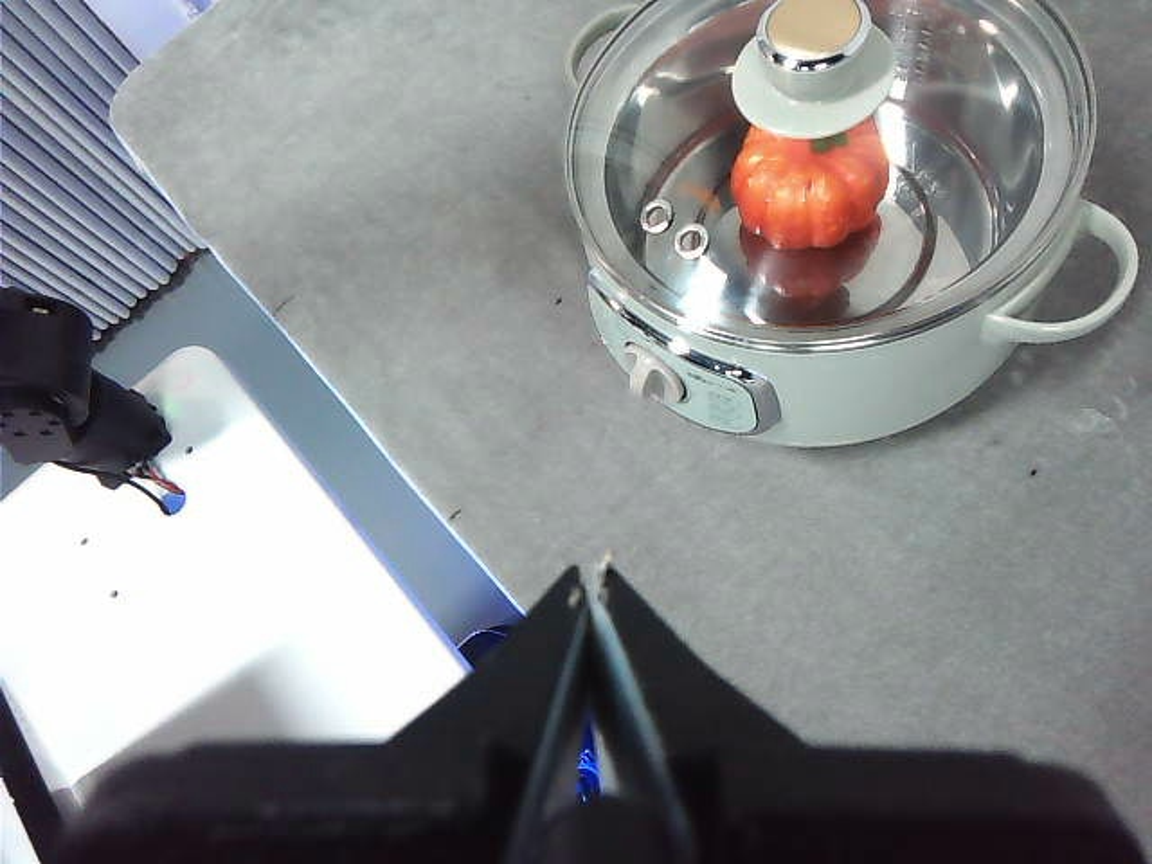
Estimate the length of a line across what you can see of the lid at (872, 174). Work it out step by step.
True size ≈ 23.2 cm
Edge pixels: (569, 174), (1084, 174)
Size in pixels = 1084 - 569 = 515 px
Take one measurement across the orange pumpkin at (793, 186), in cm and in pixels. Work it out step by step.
True size ≈ 7.8 cm
Edge pixels: (733, 190), (886, 181)
Size in pixels = sqrt((886 - 733)^2 + (190 - 181)^2) = 153 px
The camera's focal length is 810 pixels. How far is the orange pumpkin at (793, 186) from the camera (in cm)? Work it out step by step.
Distance from the camera = focal length * true size / size in pixels = 810 * 7.8 / 153 = 41.3 cm
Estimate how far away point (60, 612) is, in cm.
54.1
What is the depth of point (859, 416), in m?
0.40
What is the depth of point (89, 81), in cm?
132.7
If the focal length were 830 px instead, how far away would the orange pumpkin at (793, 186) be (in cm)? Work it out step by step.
Distance from the camera = focal length * true size / size in pixels = 830 * 7.8 / 153 = 42.3 cm
